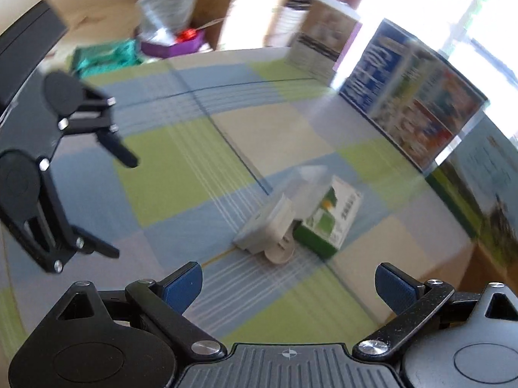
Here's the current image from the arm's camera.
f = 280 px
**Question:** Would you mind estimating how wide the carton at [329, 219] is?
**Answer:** Best guess: 5.0 centimeters.

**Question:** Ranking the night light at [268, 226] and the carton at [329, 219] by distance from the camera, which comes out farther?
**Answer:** My answer is the carton.

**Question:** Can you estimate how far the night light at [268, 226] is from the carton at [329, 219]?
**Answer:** Roughly 9.1 centimeters in a straight line.

